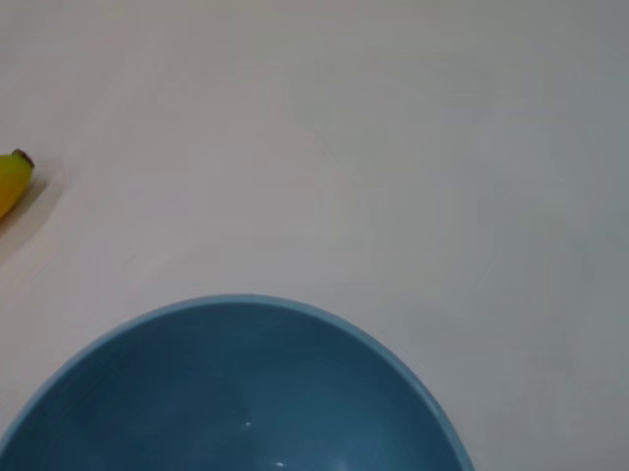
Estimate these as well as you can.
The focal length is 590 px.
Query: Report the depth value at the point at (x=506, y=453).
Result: I'd say 22.5 cm.
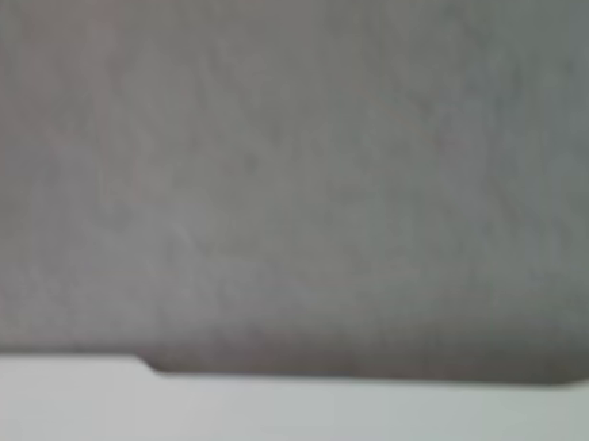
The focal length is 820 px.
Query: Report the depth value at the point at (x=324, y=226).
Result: I'd say 58.3 cm.
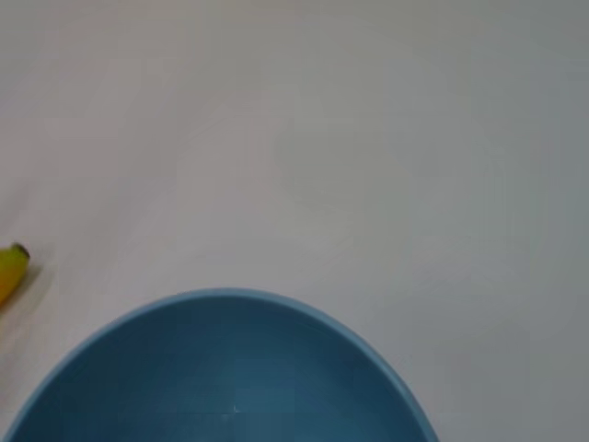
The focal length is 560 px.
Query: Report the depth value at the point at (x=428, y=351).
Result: I'd say 28.2 cm.
